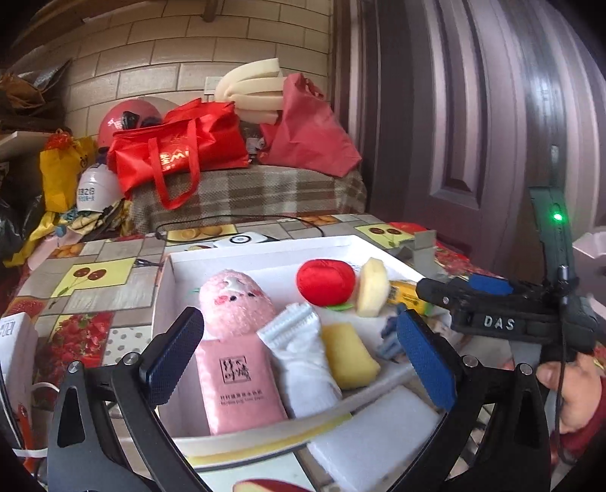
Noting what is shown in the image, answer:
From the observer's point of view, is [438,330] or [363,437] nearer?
[363,437]

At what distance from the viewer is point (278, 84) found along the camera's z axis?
0.58 meters

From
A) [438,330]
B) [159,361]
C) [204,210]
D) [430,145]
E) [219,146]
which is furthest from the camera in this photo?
[430,145]

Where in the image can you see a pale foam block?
(373, 285)

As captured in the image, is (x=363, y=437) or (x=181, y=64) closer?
(x=363, y=437)

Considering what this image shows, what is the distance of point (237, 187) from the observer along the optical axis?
60.5 cm

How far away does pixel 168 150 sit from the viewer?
1.598 ft

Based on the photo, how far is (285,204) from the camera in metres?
0.67

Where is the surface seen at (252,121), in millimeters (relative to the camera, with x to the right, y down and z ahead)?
(-157, -419, 680)

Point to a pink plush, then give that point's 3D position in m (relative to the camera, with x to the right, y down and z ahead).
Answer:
(235, 302), at (-0.049, 0.041, 0.168)

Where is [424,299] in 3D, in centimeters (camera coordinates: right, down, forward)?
(9.9, 4.1, 16.3)

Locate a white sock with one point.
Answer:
(303, 359)

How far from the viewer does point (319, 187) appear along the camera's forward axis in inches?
26.10

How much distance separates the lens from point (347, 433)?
114 millimetres

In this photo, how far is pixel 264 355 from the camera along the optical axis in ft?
0.47

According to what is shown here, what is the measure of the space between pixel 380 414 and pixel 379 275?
0.14 meters

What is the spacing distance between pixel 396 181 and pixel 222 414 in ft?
2.79

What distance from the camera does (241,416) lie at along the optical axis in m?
0.11

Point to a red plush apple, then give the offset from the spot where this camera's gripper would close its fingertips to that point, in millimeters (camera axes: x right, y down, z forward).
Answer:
(325,282), offset (28, 1, 116)

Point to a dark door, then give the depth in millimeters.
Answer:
(473, 113), 481 millimeters

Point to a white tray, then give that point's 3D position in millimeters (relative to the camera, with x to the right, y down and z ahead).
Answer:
(265, 246), at (-49, -3, 329)

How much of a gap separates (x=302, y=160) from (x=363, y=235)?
29.8 cm

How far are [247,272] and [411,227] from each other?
65.4cm
